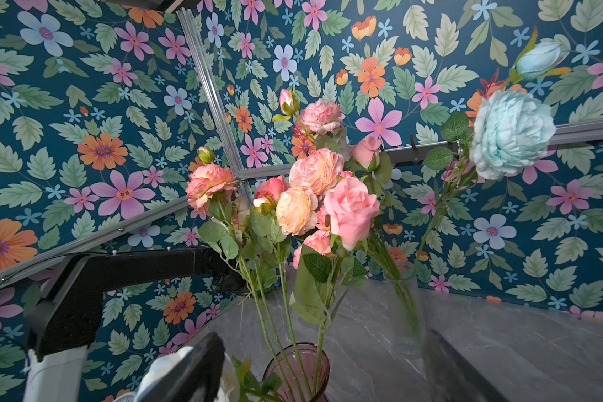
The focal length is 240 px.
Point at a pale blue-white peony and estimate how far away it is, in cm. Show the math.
Pixel: (514, 120)
Edge pixels: (474, 122), (545, 152)
Apparent size = sqrt((545 - 474)^2 + (152 - 122)^2) = 77 px
Physical size: about 6.9 cm
Distance from the camera = focal length * physical size / apparent size = 240 * 6.9 / 77 = 21.5 cm
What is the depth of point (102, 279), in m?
0.38
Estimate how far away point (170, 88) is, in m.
0.79
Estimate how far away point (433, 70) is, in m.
0.51
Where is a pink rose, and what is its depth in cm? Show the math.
Pixel: (352, 206)
Edge pixels: (333, 190), (368, 232)
Apparent size = sqrt((368 - 333)^2 + (232 - 190)^2) = 55 px
Physical size: about 5.1 cm
Distance from the camera = focal length * physical size / apparent size = 240 * 5.1 / 55 = 22.3 cm
